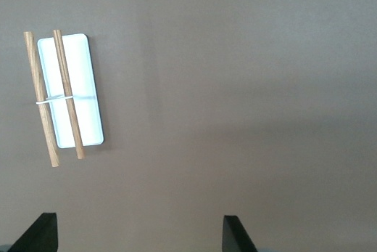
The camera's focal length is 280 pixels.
Determine the vertical component, in the gripper camera image, of the rack at <65, 96>'s offset from the gripper's pointing line. Report lengths in cm. Use a full sentence.
For the arm to point straight at the rack at <65, 96>, its up/down shift in the gripper's own frame is 8.4 cm up.
Left of the end effector or right of it, where's the rack at <65, 96>? Use a full sentence.
The lateral correction needed for the rack at <65, 96> is to the left.
How far does the arm still need to advance before the fingertips are even with the rack at <65, 96> in cm? Use a full sentence.
Counting only the direction the gripper points, the rack at <65, 96> is ahead of the jaw tips by 36.1 cm.
